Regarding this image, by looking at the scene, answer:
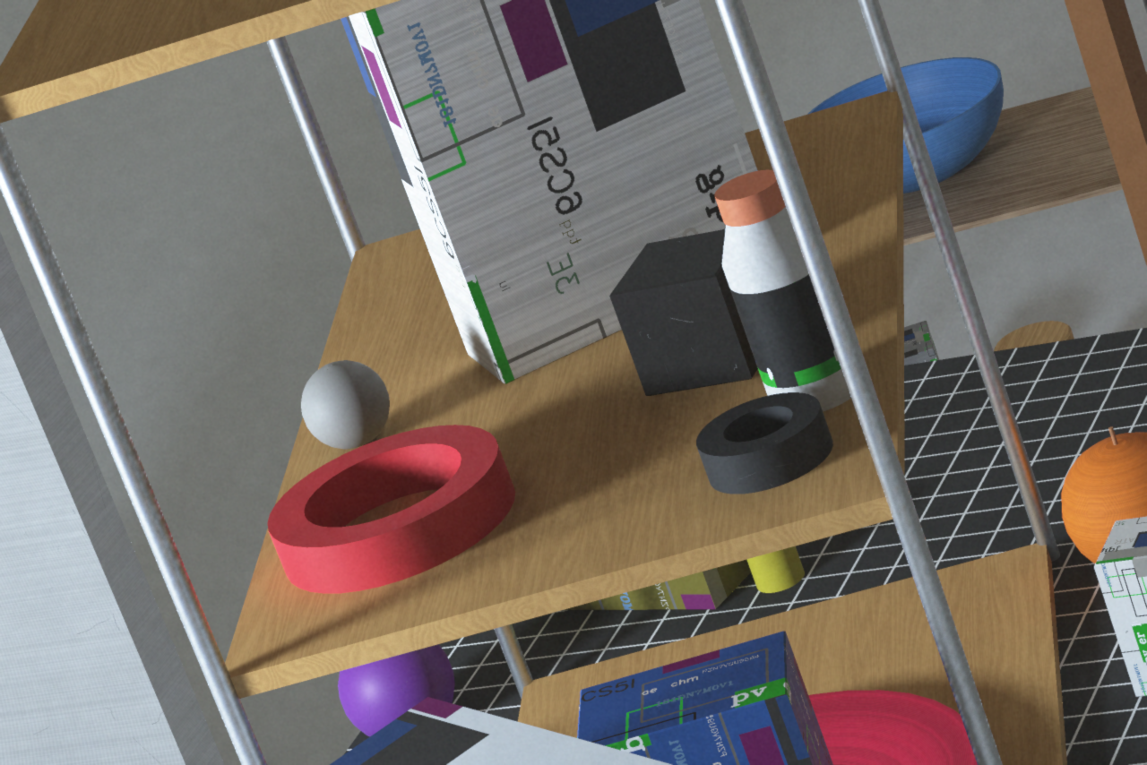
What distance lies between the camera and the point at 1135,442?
225.7cm

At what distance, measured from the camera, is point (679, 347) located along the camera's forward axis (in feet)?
6.344

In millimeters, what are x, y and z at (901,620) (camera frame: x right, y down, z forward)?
(181, 131, 2299)

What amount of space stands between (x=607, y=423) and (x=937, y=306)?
2490mm

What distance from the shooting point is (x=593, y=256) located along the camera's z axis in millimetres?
2025

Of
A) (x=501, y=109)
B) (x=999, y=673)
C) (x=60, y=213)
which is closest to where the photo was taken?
(x=501, y=109)

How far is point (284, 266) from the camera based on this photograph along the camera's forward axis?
523.0cm

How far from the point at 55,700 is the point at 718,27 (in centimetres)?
214.5

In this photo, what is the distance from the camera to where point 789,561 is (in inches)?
94.75

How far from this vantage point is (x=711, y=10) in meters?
5.598

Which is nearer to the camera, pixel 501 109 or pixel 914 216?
pixel 501 109

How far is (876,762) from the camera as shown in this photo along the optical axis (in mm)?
2148

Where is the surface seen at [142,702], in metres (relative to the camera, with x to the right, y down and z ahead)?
(-0.370, 0.275, 3.580)

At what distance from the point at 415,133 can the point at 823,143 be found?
0.961 feet

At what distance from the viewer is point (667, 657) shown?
235.5 centimetres

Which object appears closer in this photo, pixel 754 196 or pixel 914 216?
pixel 754 196

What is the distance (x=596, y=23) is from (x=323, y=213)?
3.389 metres

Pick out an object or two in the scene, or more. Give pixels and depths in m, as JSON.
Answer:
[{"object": "cube", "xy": [682, 316], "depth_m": 1.926}]
